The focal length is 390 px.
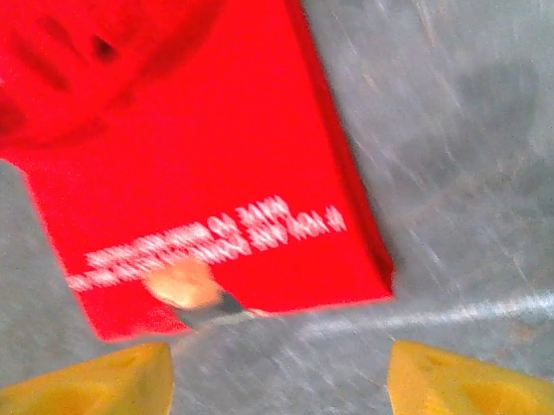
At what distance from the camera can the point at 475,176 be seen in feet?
0.554

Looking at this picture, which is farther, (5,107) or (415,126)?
(5,107)

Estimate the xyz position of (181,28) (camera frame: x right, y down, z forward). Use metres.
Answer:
(-0.048, -0.089, 0.194)

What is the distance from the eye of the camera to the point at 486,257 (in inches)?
6.89

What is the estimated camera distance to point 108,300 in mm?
282

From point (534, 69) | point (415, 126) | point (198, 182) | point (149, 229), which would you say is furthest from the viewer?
point (149, 229)

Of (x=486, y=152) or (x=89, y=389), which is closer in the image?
(x=89, y=389)

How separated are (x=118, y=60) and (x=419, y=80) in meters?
0.159

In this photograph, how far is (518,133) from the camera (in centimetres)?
15.7

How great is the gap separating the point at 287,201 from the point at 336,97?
2.17 inches

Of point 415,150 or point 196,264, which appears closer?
point 415,150

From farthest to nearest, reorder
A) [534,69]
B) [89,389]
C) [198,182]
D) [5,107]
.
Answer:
[5,107] → [198,182] → [534,69] → [89,389]

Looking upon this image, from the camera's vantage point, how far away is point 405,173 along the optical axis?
182 millimetres

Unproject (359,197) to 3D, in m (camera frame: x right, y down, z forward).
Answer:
(0.040, -0.005, 0.187)

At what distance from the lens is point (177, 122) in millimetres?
213

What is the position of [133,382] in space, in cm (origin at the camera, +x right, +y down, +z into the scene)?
(-2.6, 3.2, 7.0)

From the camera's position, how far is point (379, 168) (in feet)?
0.616

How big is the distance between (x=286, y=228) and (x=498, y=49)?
0.119 meters

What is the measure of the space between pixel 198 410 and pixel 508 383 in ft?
0.932

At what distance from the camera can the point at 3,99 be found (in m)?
0.269

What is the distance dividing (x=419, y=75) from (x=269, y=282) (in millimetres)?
125

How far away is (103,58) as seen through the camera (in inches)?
8.74

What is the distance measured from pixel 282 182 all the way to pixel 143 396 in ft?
0.424
